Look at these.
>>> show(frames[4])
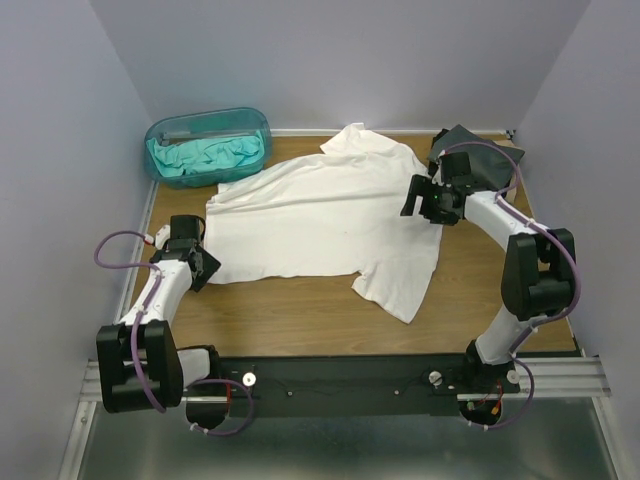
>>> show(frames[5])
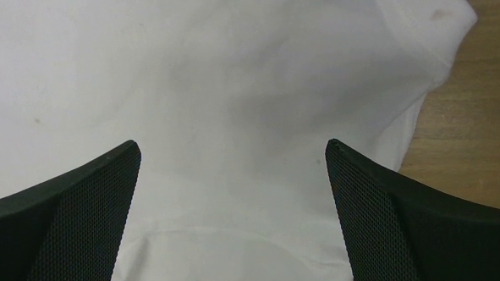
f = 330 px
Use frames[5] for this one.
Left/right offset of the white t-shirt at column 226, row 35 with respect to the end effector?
0.4 centimetres left
